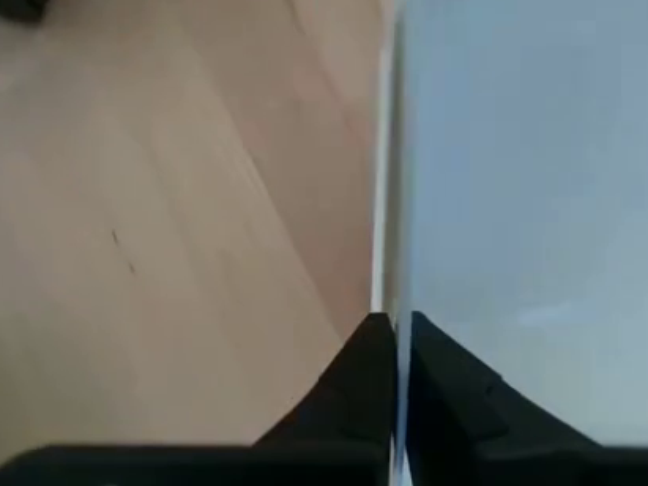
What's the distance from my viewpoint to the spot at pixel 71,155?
23.5 centimeters

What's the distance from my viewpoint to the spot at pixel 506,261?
20.3 centimeters

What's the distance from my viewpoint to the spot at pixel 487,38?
20.1 centimeters

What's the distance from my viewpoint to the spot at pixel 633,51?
19.3 centimeters

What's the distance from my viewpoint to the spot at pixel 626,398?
19.9 centimeters

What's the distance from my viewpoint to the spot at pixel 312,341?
22.1 centimeters

